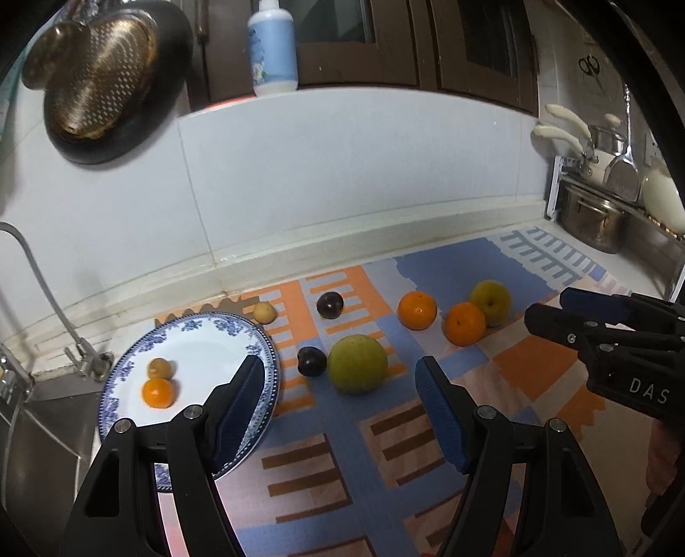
Work out how far the surface at (x=320, y=268) is from the camera's viewpoint. No need to be exact. -> About 37 centimetres
Tell me if the surface at (x=539, y=307) is beyond 8 centimetres from the camera. Yes or no? -> Yes
Which of the surface at (x=365, y=404) or the surface at (x=265, y=481) is the shorter distance from the camera? -> The surface at (x=265, y=481)
How far off is the surface at (x=265, y=481) from the surface at (x=451, y=314)? No need to be exact. -> About 21 centimetres
Of the surface at (x=295, y=103) and the surface at (x=209, y=251), which has the smaller depth? -> The surface at (x=295, y=103)
Distance from the surface at (x=365, y=404) to the surface at (x=295, y=103)? No need to be exact. -> About 33 centimetres
What's the z-distance of the surface at (x=451, y=314) from the camera? No need to be exact. -> About 23 centimetres
